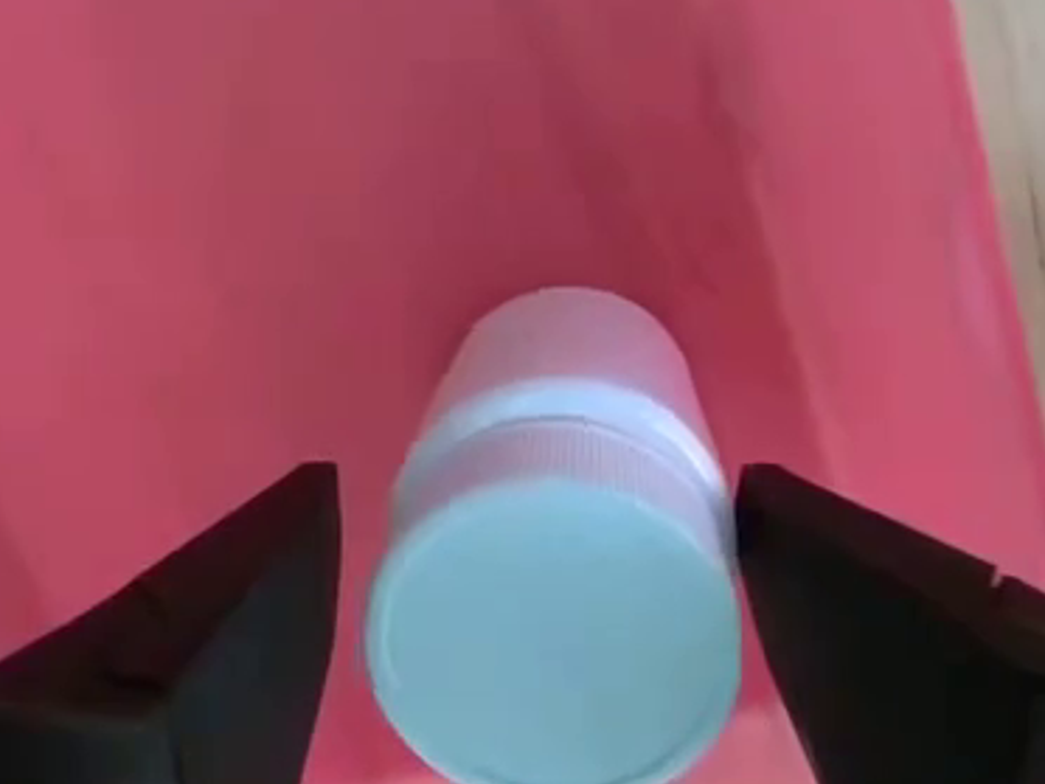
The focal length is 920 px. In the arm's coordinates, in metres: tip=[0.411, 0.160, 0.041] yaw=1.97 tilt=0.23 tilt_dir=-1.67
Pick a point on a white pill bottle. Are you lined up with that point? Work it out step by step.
White pill bottle: pixel (549, 650)
Going straight down, the gripper lands at: (555, 494)
Error right in the picture ≈ 0.003 m
Error up in the picture ≈ -0.007 m
Picture right, in the arm's axes = (cos(yaw), sin(yaw)) = (cos(1.97), sin(1.97)) = (-0.389, 0.921)
Picture up, in the arm's axes = (-sin(yaw), cos(yaw)) = (-0.921, -0.389)
Move = error right · picture right + error up · picture up = 0.003 · (-0.389, 0.921) + (-0.007) · (-0.921, -0.389) = (0.005, 0.005) m
Goal = tip + move = (0.411, 0.160) + (0.005, 0.005) = (0.416, 0.165) m
Distance to move = √(0.005² + 0.005²) = 0.007 m
Lined up (within 0.02 m)? 0.007 < 0.02, so yes
